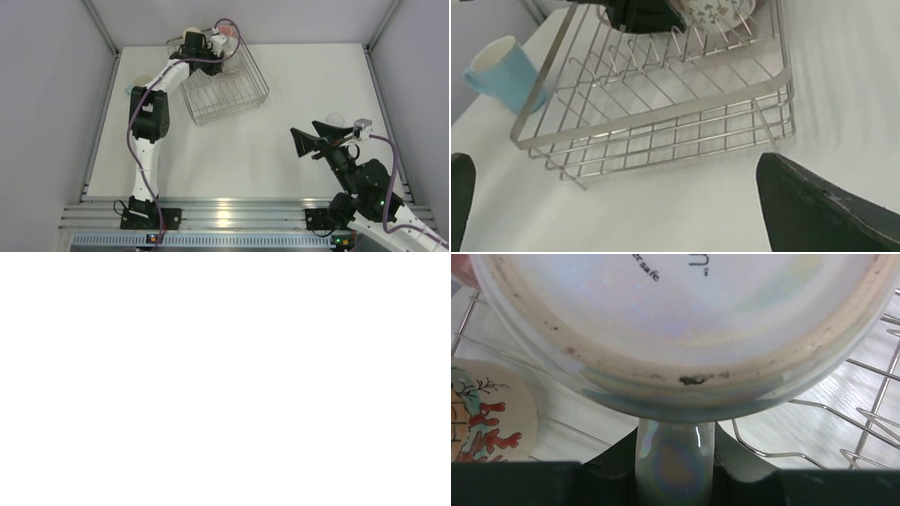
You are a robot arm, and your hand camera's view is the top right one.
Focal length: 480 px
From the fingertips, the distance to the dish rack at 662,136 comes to 0.442 m.
